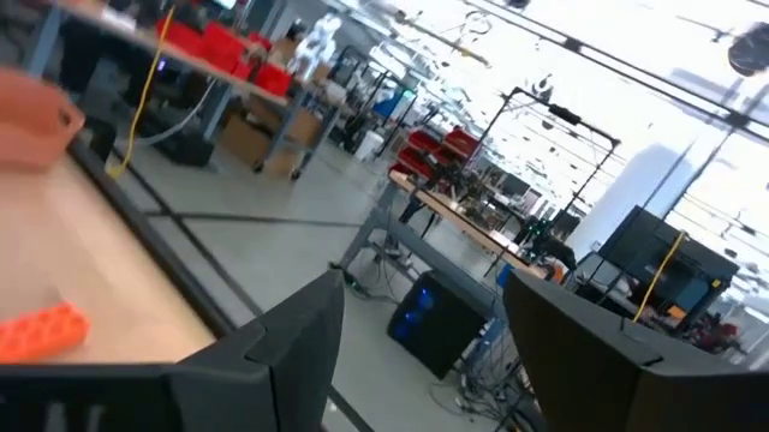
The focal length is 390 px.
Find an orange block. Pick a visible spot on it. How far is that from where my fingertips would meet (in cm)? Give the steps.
Where the fingertips would meet: pixel (424, 283), depth ≈ 10.9 cm
Orange block: pixel (41, 334), depth ≈ 30.2 cm
Forward = object depth - fingertip depth = 30.2 - 10.9 = 19.3 cm
Right of the fingertips ≈ -28.2 cm
Down from the fingertips ≈ 7.3 cm
Total distance = √(forward² + right² + down²) = √(19.3² + (-28.2)² + 7.3²) = 34.9 cm
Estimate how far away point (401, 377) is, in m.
2.098
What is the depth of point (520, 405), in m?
2.452
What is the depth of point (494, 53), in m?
4.317
